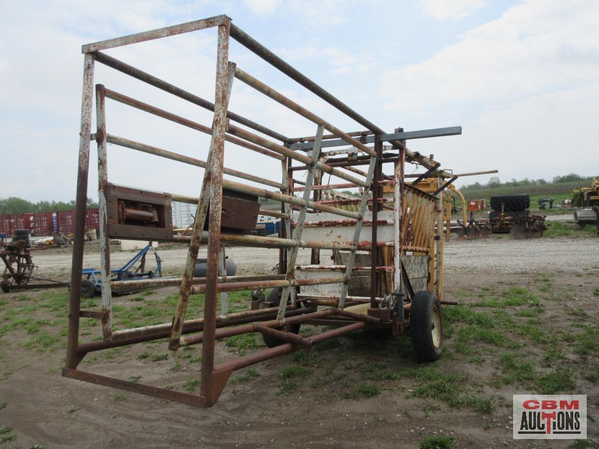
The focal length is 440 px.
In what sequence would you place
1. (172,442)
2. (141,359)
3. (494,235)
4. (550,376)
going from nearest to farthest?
(172,442), (550,376), (141,359), (494,235)

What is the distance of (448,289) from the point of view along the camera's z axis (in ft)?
31.0

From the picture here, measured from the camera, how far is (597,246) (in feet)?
50.5

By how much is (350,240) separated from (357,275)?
96cm

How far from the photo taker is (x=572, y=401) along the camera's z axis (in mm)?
3867

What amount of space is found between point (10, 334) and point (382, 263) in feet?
21.4

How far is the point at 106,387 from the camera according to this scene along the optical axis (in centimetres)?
493

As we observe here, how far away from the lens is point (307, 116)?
11.4ft

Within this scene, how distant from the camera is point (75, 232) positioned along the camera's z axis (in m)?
3.04

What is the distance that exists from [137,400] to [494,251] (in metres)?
15.2

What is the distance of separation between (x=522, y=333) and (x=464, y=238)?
18.2 metres

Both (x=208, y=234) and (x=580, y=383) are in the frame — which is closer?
(x=208, y=234)

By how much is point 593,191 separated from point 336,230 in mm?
22539

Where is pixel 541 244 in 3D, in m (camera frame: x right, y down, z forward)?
(9.66, 0.82, 17.66)

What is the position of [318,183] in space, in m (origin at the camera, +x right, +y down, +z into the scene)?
(0.27, -0.58, 6.29)

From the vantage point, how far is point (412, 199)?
5.49 m

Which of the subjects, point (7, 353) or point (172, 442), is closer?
point (172, 442)

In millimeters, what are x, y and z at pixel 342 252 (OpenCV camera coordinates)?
(640, 421, 6633)

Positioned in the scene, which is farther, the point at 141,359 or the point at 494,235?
the point at 494,235

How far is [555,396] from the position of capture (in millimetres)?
3986

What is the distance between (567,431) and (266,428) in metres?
2.42

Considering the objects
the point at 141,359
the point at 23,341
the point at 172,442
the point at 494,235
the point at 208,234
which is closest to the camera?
the point at 208,234

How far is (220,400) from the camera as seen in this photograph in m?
4.48
